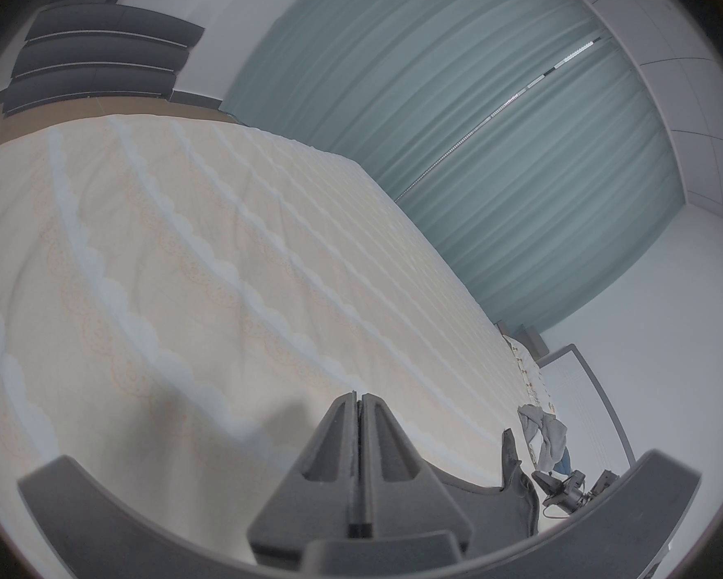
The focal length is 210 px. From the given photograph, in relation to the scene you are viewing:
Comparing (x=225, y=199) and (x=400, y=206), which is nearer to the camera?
(x=225, y=199)

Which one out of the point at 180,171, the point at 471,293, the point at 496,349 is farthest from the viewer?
the point at 471,293

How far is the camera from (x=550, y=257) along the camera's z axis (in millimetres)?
1268

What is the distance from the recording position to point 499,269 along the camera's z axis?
1402 millimetres

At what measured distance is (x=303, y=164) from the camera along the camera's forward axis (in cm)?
42.3

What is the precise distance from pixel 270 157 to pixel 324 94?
134.8cm

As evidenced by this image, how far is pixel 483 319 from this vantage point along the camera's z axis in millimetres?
1060

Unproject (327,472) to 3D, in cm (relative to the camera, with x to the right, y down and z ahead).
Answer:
(-1.0, 5.2, 4.9)

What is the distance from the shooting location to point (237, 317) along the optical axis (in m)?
0.135

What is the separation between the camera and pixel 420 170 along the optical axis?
3.986 ft

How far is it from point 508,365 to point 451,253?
0.819 m

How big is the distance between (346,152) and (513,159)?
1.098 meters

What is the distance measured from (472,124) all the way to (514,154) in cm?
33.4

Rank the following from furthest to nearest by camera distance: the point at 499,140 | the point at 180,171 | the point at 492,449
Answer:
the point at 499,140 → the point at 492,449 → the point at 180,171

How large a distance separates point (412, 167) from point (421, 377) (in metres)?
1.326

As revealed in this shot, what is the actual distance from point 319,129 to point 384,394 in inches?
63.33

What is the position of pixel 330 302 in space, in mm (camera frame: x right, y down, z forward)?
(-32, 14, 222)

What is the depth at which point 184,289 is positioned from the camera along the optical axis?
11.5 centimetres

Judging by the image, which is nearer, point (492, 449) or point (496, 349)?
point (492, 449)

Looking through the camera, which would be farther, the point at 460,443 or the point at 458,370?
the point at 458,370

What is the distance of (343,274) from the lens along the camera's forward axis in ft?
0.897

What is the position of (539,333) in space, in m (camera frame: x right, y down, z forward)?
(1.695, 0.416, 1.640)

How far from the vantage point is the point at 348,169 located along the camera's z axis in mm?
752
